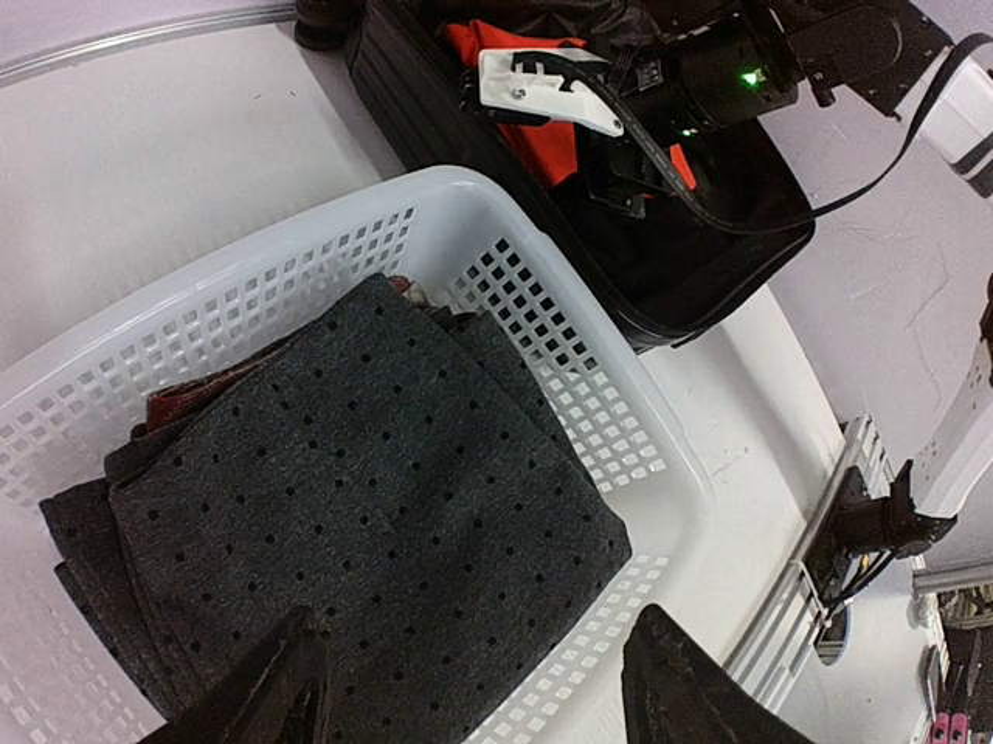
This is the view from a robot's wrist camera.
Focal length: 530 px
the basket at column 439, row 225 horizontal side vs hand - left
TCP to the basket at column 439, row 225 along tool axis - 23.8 cm
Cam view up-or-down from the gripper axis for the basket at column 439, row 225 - up
